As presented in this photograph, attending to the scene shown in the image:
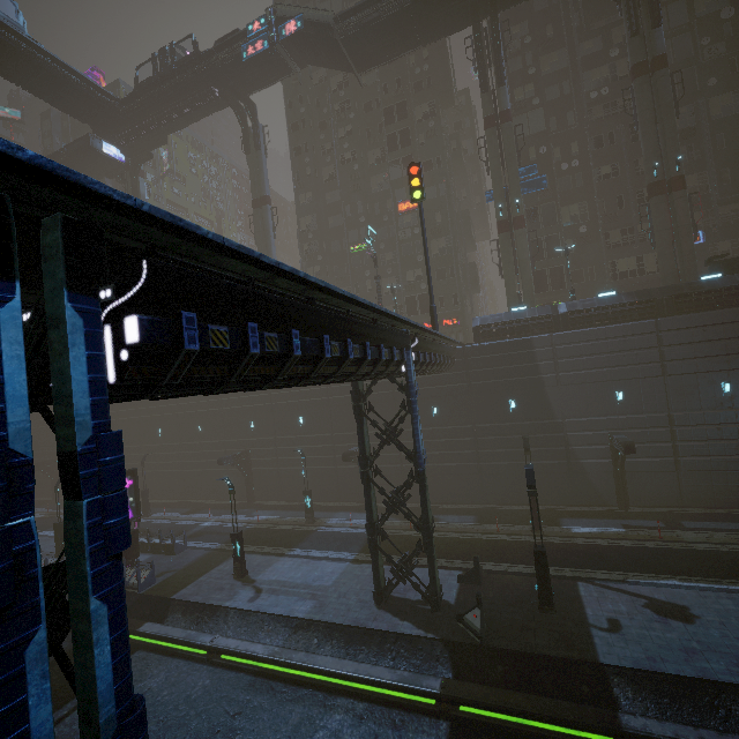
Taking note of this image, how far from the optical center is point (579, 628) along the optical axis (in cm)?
1373

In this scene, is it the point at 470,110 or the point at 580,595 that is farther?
the point at 470,110

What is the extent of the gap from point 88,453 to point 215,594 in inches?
760

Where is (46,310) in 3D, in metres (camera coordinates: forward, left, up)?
(3.92, 3.43, 0.63)

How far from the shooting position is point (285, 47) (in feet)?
114

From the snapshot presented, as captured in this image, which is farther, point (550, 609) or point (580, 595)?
point (580, 595)

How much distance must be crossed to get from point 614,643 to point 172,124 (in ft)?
183

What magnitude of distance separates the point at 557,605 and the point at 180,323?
58.2 feet

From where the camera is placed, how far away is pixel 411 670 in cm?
1371

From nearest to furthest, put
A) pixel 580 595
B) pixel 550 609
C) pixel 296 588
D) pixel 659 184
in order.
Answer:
pixel 550 609 → pixel 580 595 → pixel 296 588 → pixel 659 184

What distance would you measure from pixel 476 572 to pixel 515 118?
129ft

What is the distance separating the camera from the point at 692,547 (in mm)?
18375

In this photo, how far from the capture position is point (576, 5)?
114 feet

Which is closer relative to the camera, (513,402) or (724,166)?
(513,402)

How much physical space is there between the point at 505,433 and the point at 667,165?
74.6ft

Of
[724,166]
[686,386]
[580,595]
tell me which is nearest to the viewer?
[580,595]

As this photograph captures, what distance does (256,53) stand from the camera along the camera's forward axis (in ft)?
105

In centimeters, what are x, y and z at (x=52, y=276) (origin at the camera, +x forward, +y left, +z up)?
(388, 333, 98)

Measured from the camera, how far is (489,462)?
89.8 ft

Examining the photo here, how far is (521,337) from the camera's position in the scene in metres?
26.8

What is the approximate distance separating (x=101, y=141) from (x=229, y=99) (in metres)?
18.1

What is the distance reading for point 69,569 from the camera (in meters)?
3.81

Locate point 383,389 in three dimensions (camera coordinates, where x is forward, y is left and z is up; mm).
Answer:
(30250, -1182, -1654)
